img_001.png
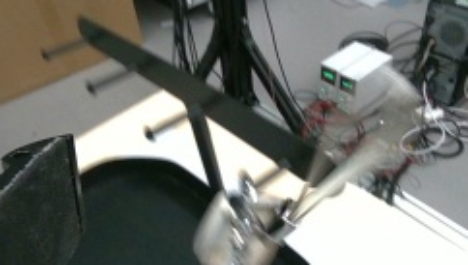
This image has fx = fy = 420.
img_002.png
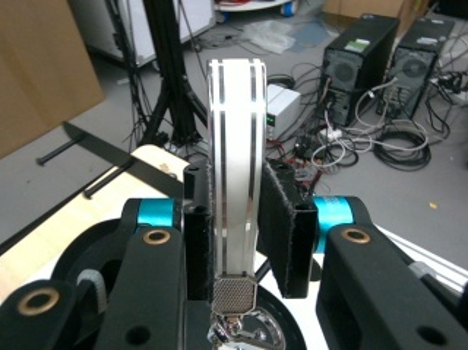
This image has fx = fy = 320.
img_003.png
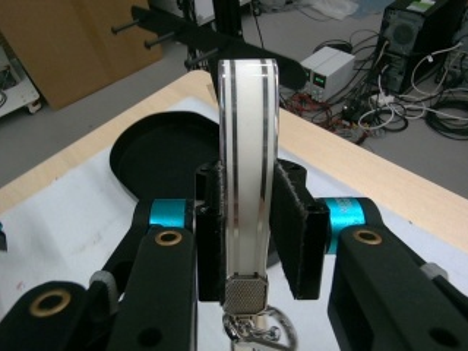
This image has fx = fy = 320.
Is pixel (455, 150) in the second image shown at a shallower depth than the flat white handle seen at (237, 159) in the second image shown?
No.

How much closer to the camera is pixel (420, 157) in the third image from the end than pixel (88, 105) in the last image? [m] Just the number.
0.42

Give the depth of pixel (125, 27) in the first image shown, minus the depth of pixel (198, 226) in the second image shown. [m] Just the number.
1.84

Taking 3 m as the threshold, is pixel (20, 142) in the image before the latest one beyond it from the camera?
No.

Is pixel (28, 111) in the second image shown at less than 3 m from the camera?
Yes.

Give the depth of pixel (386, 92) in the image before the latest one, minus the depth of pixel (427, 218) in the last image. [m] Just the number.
1.09

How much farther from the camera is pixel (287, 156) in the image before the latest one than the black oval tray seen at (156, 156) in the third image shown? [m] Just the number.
0.94

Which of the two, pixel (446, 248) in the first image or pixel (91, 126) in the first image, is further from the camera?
pixel (91, 126) in the first image

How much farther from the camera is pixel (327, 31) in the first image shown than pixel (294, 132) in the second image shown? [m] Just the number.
0.44

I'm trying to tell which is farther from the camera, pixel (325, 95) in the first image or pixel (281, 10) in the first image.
pixel (281, 10) in the first image

